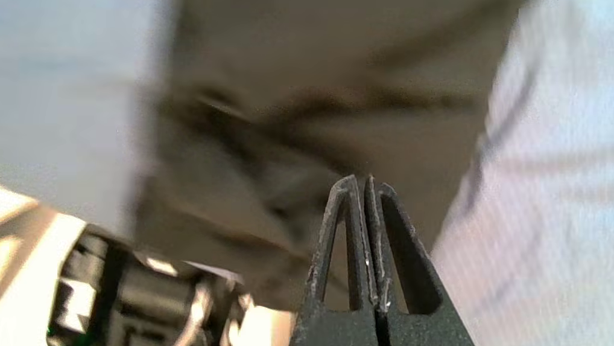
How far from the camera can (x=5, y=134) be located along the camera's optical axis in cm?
28.0

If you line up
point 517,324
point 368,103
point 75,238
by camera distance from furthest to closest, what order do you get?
point 75,238
point 517,324
point 368,103

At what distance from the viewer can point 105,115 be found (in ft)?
0.901

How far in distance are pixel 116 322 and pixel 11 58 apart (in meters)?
0.565

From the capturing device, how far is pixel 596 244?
28.4 cm

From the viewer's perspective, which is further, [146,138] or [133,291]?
[133,291]

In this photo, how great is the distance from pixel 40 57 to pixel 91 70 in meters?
0.034

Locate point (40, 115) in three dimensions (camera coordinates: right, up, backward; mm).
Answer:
(-184, 39, -277)

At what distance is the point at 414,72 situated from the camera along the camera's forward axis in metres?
0.227

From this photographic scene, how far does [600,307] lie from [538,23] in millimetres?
231

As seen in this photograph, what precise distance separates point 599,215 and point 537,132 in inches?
3.31

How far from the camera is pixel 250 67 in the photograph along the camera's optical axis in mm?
224

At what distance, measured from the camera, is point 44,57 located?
0.882ft

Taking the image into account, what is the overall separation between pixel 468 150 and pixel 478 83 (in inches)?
1.79

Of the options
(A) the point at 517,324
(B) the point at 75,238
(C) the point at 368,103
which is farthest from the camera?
(B) the point at 75,238

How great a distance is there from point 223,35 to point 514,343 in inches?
12.67

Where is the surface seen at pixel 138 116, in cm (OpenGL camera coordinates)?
(-11.5, 3.8, -27.2)

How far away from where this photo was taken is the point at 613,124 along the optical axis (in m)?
0.269

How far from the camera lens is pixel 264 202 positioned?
23.7 cm

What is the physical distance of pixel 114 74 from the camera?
0.271 meters

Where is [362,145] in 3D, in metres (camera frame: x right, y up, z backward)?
(0.033, 0.017, -0.237)

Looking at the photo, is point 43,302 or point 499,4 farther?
point 43,302

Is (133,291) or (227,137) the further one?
(133,291)
